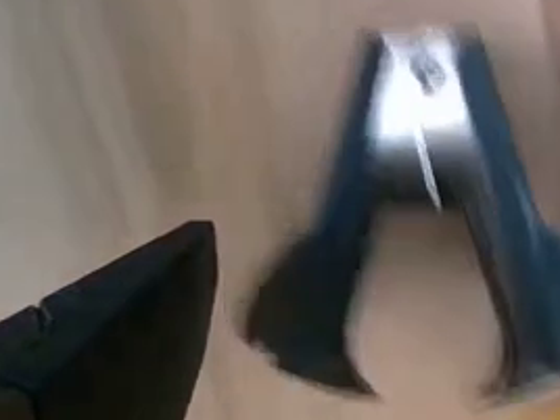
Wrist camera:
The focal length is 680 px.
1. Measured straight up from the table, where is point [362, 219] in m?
0.018
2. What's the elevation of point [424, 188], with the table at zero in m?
0.017
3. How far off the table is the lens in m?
0.114
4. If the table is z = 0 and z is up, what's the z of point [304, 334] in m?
0.022
